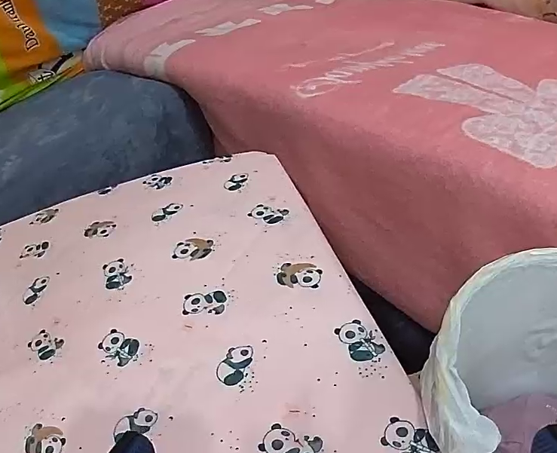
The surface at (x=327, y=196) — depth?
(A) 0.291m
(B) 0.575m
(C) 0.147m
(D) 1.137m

B

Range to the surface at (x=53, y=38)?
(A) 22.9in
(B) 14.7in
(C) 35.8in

C

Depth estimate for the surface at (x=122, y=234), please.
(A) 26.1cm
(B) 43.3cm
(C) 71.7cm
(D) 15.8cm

B

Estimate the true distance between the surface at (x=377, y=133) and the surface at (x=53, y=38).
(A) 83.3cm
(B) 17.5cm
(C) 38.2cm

A

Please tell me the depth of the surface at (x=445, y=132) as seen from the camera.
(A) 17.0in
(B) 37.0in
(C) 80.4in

A

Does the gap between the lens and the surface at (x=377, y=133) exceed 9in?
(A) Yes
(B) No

A

